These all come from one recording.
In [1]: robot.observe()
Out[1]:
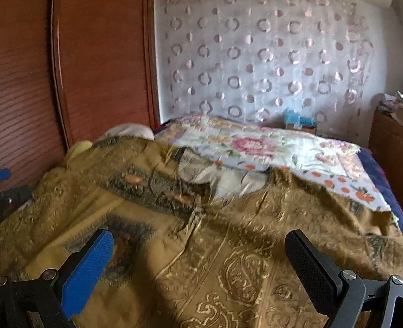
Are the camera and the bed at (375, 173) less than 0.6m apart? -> No
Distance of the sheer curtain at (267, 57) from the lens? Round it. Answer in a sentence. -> The sheer curtain at (267, 57) sits about 1.8m away.
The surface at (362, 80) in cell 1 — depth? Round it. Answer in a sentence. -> The depth is 1.5m.
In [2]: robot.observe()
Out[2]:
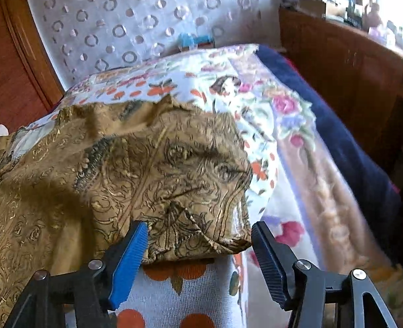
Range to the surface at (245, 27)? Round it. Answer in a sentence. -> I'd say 1.7m.
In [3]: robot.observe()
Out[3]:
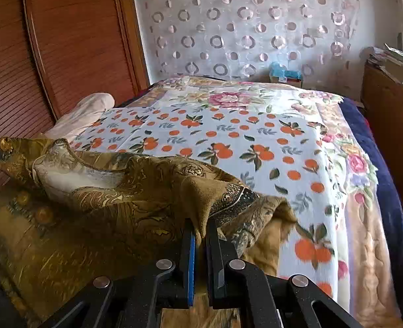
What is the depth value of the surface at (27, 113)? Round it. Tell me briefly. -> About 0.7m from the camera.
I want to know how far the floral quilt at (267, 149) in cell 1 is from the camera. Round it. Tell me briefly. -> Estimated at 1.1m.
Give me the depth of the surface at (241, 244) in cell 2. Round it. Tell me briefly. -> 0.1m from the camera.
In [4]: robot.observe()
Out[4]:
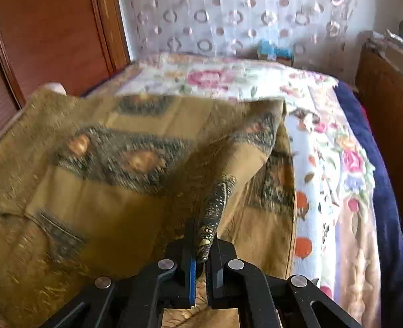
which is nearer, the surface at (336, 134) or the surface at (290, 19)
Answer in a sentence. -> That's the surface at (336, 134).
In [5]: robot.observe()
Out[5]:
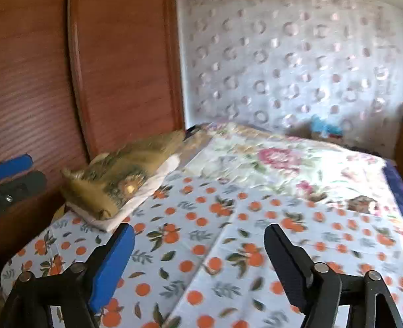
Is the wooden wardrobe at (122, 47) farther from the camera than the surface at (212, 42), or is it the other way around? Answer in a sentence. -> My answer is the surface at (212, 42).
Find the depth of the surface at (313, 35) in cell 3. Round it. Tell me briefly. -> Roughly 1.5m from the viewpoint.
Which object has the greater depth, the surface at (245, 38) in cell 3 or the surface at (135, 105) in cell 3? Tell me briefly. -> The surface at (245, 38) in cell 3, I'd say.
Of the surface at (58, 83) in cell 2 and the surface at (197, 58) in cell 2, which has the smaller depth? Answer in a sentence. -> The nearer one is the surface at (197, 58) in cell 2.
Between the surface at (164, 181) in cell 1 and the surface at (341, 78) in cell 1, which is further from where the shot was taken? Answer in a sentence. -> The surface at (341, 78) in cell 1 is further.
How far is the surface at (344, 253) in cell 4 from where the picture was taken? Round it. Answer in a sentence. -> The camera is 0.4m from the surface at (344, 253) in cell 4.
